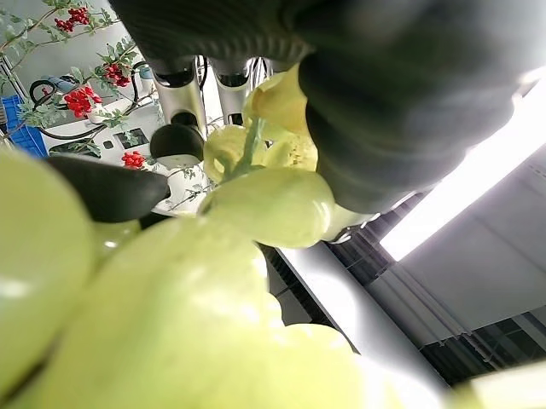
front-most of the surface at column 190, row 89, the surface at column 149, row 56 - The surface at column 149, row 56.
3D dist the surface at column 235, row 375 to the surface at column 190, row 89 - 11.2 centimeters.
nearer of the surface at column 377, row 97 and the surface at column 177, row 82 - The surface at column 377, row 97.
